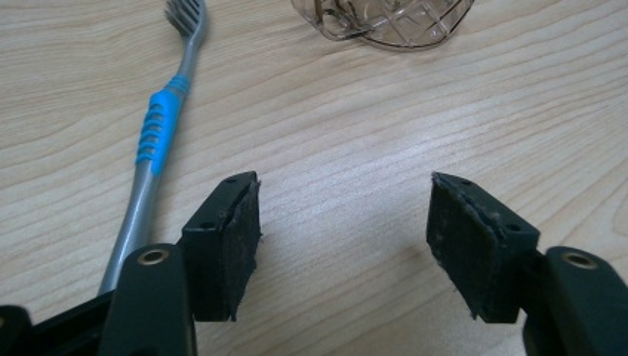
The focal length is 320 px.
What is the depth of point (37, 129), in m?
0.129
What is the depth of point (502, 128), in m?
0.139
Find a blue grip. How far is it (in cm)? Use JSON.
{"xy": [160, 120], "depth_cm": 11.9}
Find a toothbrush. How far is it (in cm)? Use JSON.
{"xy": [153, 143], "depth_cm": 11.4}
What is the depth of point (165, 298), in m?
0.054
